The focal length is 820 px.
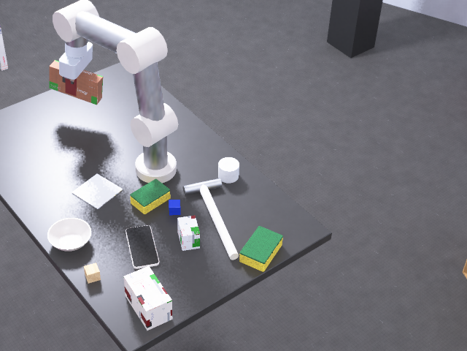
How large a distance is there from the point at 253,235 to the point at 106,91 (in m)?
0.815

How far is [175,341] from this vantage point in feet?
10.086

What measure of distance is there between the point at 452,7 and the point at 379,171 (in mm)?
1430

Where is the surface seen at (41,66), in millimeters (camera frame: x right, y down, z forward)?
(-1007, -571, 4310)

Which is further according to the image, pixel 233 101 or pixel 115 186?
pixel 233 101

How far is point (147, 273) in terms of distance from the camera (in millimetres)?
2049

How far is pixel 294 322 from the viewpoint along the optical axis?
315.6 cm

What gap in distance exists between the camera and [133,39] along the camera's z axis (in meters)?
2.136

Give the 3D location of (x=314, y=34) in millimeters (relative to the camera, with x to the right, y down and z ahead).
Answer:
(458, -794, 4627)

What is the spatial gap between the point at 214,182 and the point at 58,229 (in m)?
0.462

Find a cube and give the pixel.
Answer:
(92, 273)

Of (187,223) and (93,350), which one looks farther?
(93,350)

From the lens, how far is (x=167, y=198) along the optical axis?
7.688 ft

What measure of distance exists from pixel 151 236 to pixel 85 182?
29.5cm

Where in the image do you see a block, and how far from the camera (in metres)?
(174, 207), 2.287 metres

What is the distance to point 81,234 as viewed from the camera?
2.234 metres

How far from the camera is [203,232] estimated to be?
226.3 cm

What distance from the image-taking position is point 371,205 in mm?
3638

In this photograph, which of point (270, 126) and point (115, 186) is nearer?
point (115, 186)
